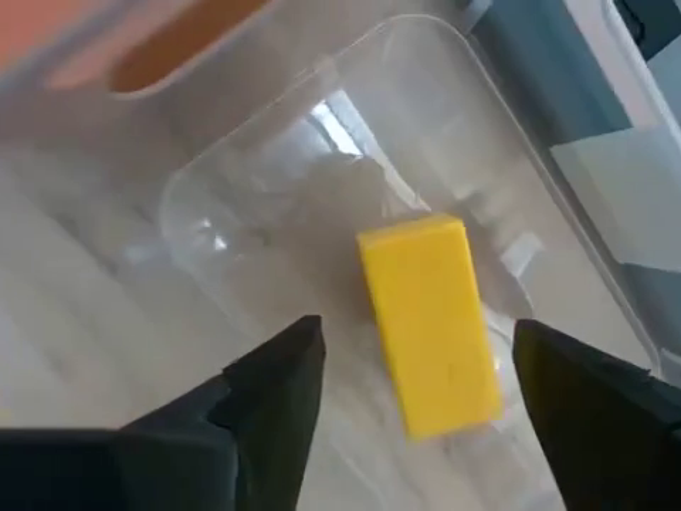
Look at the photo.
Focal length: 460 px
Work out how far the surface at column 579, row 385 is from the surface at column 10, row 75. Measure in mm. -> 103 mm
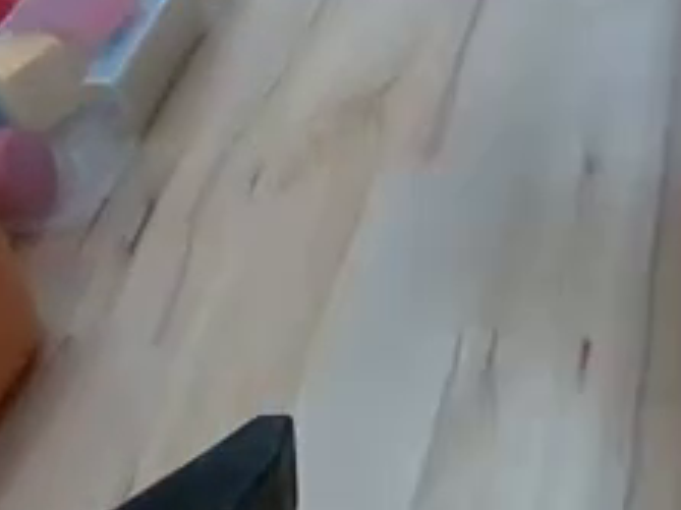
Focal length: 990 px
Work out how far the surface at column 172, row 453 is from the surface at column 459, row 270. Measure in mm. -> 102 mm
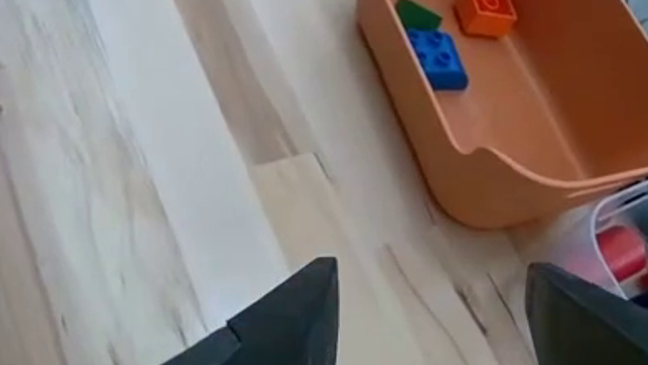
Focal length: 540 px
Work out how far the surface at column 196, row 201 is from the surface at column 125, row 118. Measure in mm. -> 56 mm
